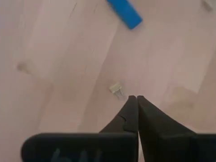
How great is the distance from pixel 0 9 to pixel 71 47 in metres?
0.089

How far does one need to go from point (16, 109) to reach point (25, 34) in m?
0.092

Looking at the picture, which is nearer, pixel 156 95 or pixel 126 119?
pixel 126 119

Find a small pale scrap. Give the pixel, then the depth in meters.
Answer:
(117, 89), 0.192 meters

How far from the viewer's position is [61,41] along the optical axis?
0.600 feet

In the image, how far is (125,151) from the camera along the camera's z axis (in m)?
0.035

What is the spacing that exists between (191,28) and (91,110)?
0.576 ft

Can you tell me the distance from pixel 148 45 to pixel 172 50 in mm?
36

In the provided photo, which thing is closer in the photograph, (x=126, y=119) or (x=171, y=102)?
(x=126, y=119)

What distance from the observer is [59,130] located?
0.190 meters

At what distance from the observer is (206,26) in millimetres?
193

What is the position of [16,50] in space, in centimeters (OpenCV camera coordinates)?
(-10.7, -3.5, 18.0)

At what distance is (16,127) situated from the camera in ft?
0.612

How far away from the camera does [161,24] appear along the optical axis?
18.9cm

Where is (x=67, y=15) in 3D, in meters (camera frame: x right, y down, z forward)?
(-0.049, -0.080, 0.181)

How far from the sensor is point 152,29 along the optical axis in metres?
0.189

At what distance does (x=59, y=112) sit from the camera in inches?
7.43
